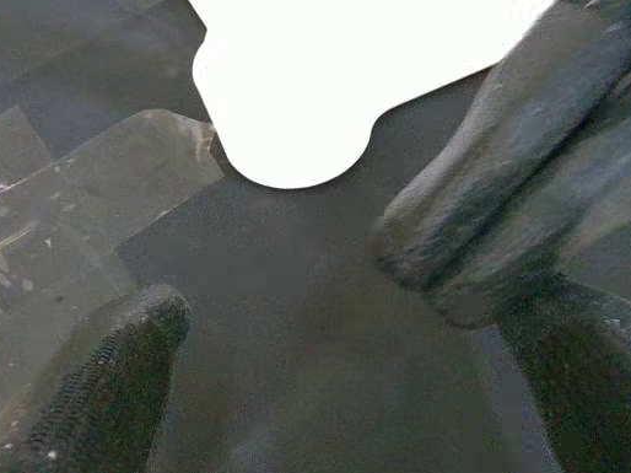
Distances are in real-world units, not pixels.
The spot at pixel 273,312 and the spot at pixel 627,118 are 4.9 inches apart.
The spot at pixel 273,312 appears at a camera distance of 6.9 inches.
Measured in 3D, the distance from the spot at pixel 255,187 to the spot at pixel 20,102 is 5.0 inches.
The distance from the camera to the spot at pixel 608,377 is 2.7 inches.
Of the spot at pixel 61,47 and the spot at pixel 144,450, the more remote from the camera is the spot at pixel 61,47.
The spot at pixel 255,187 appears at a camera distance of 7.8 inches.
